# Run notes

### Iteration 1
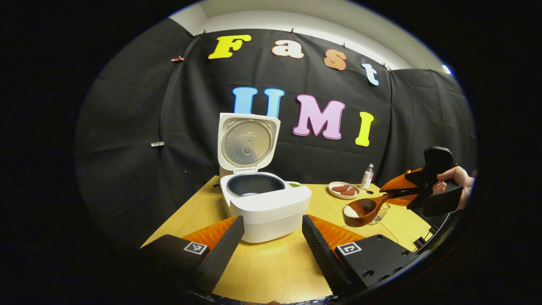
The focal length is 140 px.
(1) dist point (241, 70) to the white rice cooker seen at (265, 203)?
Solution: 0.859 meters

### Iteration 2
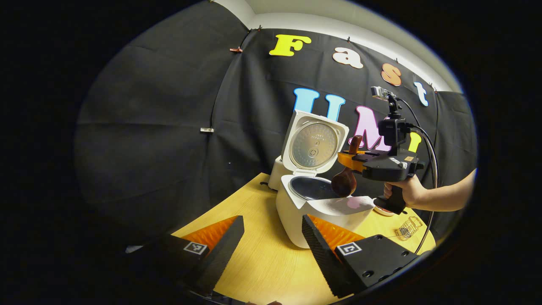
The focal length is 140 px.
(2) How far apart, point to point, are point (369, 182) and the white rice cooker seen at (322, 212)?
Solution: 0.695 meters
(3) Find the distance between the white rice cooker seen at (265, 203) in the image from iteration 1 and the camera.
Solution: 0.297 meters
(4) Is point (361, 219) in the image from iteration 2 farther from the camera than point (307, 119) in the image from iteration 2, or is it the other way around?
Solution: point (307, 119) in the image from iteration 2
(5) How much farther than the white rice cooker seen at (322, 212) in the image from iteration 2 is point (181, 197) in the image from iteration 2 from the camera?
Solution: 0.462 meters
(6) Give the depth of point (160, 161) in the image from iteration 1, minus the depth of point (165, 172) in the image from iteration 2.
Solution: 0.103 meters
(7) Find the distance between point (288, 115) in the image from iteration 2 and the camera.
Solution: 0.788 meters
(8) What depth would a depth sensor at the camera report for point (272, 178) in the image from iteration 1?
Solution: 0.536 meters
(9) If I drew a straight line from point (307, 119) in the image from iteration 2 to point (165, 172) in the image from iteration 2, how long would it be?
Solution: 0.778 meters
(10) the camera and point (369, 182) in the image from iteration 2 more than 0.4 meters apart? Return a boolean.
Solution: true
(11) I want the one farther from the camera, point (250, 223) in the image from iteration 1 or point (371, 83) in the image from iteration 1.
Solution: point (371, 83) in the image from iteration 1
